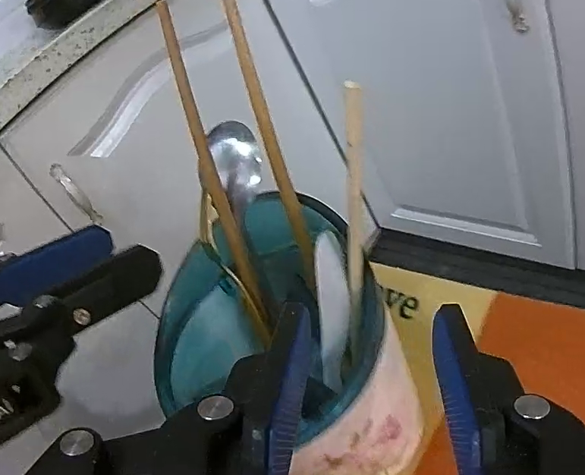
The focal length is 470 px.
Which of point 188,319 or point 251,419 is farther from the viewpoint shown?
point 188,319

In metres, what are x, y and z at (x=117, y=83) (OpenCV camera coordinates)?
(-0.240, -0.199, 0.574)

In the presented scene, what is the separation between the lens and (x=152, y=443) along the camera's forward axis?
0.083m

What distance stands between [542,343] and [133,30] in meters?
0.593

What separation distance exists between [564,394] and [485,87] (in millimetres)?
475

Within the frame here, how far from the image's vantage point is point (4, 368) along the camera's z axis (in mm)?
98

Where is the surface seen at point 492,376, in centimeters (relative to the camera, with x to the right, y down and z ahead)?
(4.1, 3.0, 8.9)

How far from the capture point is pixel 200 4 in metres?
0.627

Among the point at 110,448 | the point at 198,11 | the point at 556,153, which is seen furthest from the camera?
the point at 198,11

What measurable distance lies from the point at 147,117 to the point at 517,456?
24.97 inches

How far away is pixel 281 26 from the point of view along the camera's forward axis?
0.733m

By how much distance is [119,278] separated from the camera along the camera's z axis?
15.3 cm

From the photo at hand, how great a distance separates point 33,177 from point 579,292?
89.7 centimetres

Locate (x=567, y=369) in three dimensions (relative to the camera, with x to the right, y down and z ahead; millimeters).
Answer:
(159, 82, 236)

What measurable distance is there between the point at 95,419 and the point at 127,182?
0.367m

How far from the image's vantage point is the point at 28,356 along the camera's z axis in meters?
0.104

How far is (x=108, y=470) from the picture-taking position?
0.252 ft

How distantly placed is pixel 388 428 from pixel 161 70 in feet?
1.879

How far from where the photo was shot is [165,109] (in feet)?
2.080

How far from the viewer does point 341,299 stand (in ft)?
0.599

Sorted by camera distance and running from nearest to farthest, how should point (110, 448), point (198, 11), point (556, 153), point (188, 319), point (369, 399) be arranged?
1. point (110, 448)
2. point (369, 399)
3. point (188, 319)
4. point (556, 153)
5. point (198, 11)

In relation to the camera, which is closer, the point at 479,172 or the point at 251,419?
the point at 251,419

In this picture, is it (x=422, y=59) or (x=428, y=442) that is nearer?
(x=428, y=442)
